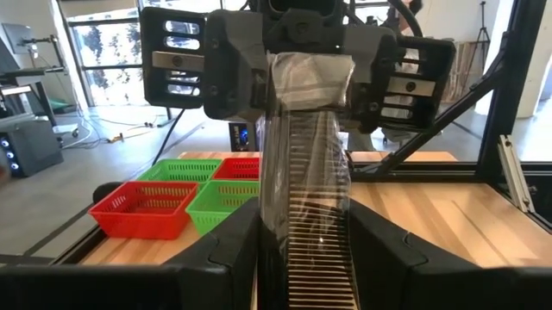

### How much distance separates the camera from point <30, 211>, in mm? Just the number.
2208

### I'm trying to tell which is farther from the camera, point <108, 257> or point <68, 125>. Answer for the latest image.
point <68, 125>

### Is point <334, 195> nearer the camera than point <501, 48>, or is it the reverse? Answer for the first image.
point <334, 195>

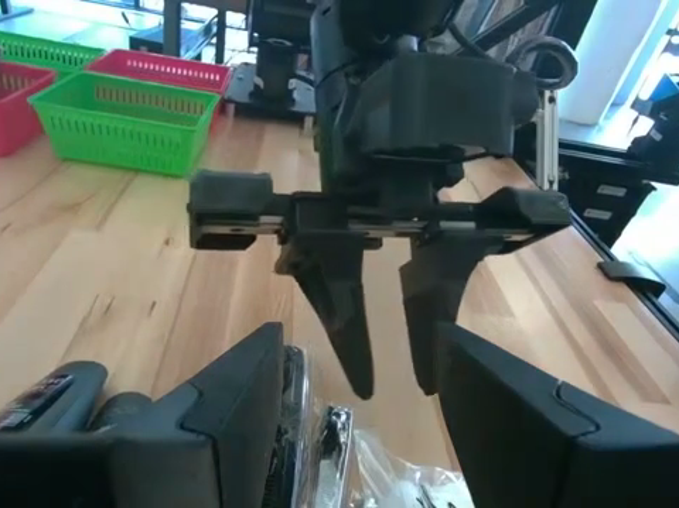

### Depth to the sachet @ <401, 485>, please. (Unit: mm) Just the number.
229

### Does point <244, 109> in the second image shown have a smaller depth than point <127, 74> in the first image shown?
Yes

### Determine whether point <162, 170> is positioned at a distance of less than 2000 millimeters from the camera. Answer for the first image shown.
Yes

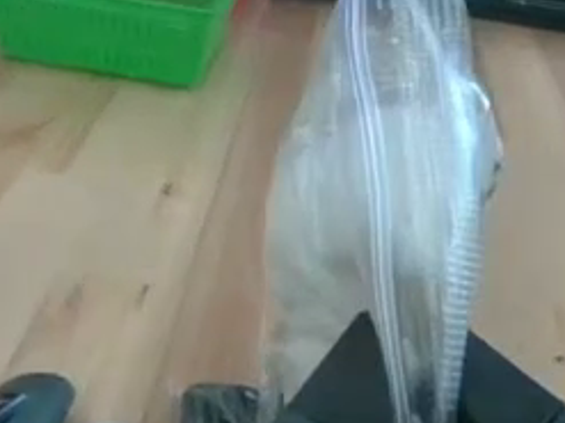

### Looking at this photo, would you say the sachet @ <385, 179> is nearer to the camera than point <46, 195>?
Yes

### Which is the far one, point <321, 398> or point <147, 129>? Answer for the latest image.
point <147, 129>

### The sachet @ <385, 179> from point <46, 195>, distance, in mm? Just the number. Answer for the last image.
290

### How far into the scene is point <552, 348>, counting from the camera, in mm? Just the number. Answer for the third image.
311

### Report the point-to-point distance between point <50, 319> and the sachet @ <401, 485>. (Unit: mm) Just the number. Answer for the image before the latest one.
225

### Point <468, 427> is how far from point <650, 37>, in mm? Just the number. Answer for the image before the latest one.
4488

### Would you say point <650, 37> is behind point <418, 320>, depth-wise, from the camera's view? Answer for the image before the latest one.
Yes

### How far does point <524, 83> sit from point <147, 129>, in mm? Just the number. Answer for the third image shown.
279

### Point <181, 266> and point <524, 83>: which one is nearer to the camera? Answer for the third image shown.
point <181, 266>

